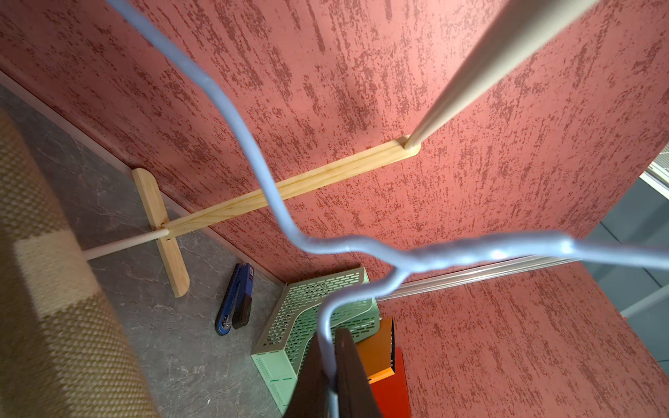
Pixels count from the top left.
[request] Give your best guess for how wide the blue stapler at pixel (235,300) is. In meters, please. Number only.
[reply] 0.07
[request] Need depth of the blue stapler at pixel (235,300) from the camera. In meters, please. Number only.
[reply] 0.54
